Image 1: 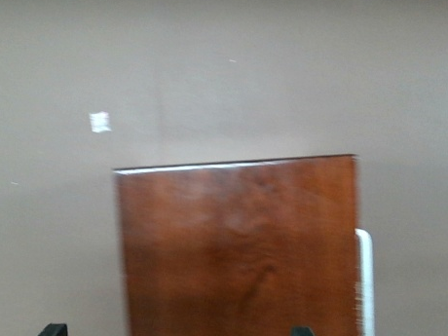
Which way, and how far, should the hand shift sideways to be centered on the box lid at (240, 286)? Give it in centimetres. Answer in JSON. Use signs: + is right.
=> {"right_cm": 4.9}
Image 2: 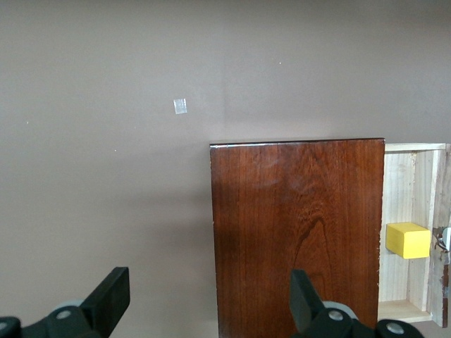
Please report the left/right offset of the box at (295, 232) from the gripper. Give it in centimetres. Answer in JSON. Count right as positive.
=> {"right_cm": 11.0}
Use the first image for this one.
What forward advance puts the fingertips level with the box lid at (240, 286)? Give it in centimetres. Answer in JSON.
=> {"value_cm": 23.4}
